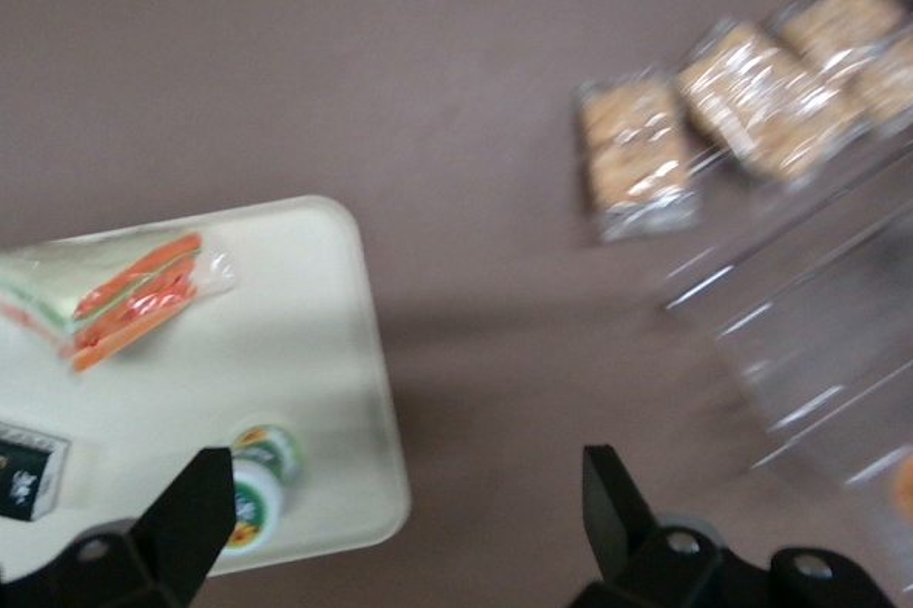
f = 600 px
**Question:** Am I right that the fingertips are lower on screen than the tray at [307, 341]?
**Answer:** Yes.

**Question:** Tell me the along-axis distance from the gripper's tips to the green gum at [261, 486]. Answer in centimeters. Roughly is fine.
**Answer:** Around 19 cm forward.

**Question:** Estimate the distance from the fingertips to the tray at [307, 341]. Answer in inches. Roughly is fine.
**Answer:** 12 in away.

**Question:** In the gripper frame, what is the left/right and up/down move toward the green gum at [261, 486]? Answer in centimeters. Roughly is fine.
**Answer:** The gripper should go 11 cm to the left and 12 cm down.

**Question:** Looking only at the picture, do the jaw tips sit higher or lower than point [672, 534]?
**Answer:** The jaw tips are higher in the picture.

